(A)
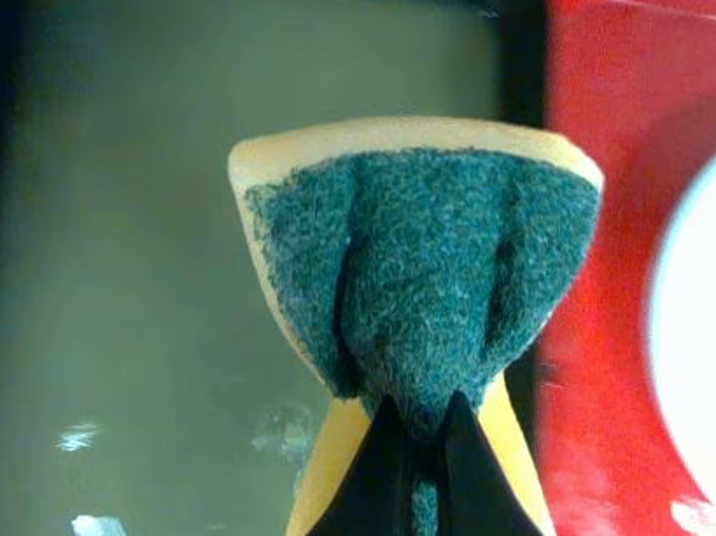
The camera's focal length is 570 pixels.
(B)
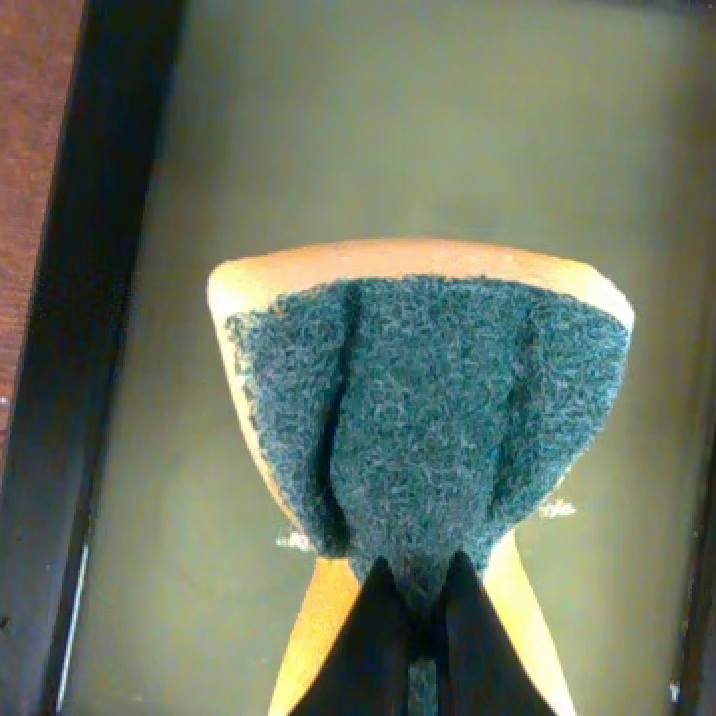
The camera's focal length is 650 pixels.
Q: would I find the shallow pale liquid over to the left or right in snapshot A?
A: left
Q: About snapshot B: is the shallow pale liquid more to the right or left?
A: right
